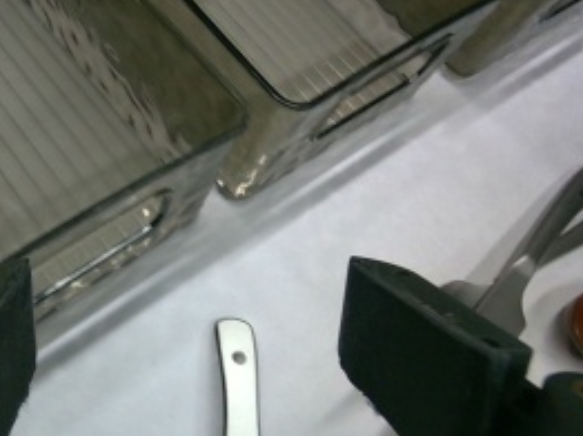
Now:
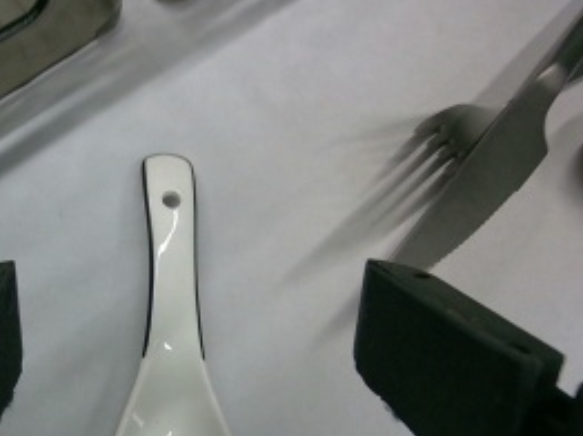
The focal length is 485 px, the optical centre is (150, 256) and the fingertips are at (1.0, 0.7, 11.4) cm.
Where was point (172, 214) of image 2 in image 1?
[240, 369]
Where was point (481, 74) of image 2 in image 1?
[471, 256]
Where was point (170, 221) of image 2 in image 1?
[238, 374]
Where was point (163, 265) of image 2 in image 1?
[234, 409]
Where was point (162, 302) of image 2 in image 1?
out of view
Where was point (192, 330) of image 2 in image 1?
out of view
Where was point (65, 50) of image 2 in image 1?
[160, 239]
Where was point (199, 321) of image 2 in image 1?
out of view
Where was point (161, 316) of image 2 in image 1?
out of view
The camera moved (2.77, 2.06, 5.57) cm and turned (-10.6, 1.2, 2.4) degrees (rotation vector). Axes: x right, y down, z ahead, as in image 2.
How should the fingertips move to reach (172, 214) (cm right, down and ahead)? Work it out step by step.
In image 1: (240, 369)
Lens distortion: small
Corrected for the turn = (240, 369) rotated by (10.6, -1.2, -2.4) degrees = (230, 274)
Parallax in y = 274 - 214 = 60 px
Pixels from centre = 274 - 256 = 18 px
Depth = (focal length × move down - pixels from centre × move ahead) / parallax = (485 × 2.06 - 18 × 5.57) / 60 = (999.1 - 100.26) / 60 = 898.84 / 60 = 15.0 cm
Right of the camera = (x - centre x) × depth / focal length = (172 - 150) × 15.0 / 485 = 0.7 cm
Down from the camera = (y - centre y) × depth / focal length = (214 - 256) × 15.0 / 485 = -1.3 cm
Offset = (right, down, depth) - fingertips = (0.7, -1.3, 15.0) - (1.0, 0.7, 11.4) = (-0.3, -2.0, 3.6) cm
Would the fingertips close on that exact spot? no
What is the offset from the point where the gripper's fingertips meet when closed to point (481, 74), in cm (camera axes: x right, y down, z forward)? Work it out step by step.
In image 1: (471, 256)
Lens distortion: small
Corrected for the turn = (471, 256) rotated by (10.6, -1.2, -2.4) degrees = (461, 152)
Parallax in y = 152 - 74 = 78 px
Pixels from centre = 152 - 256 = -104 px
Depth = (focal length × move down - pixels from centre × move ahead) / parallax = (485 × 2.06 - (-104) × 5.57) / 78 = (999.1 - (-579.28)) / 78 = 1578.38 / 78 = 20.2 cm
Right of the camera ≈ 13.9 cm
Down from the camera ≈ -7.7 cm
Offset = (right, down, depth) - fingertips = (13.9, -7.7, 20.2) - (1.0, 0.7, 11.4) = (12.9, -8.4, 8.8) cm
Would the fingertips close on that exact spot? no
